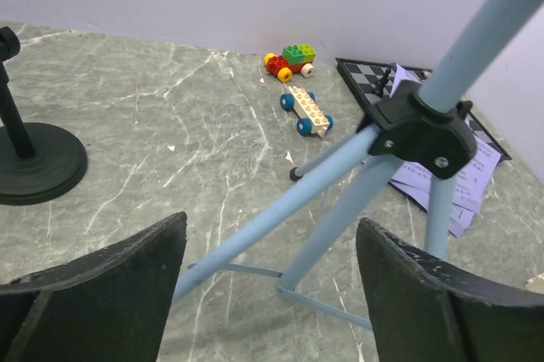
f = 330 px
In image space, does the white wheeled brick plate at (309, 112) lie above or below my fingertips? Above
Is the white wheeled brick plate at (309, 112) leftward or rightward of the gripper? Right
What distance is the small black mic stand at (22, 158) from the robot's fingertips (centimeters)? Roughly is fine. About 36 centimeters
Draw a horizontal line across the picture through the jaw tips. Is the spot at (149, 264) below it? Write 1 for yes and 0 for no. 1
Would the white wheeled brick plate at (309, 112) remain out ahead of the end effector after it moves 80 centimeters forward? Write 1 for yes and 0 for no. 0
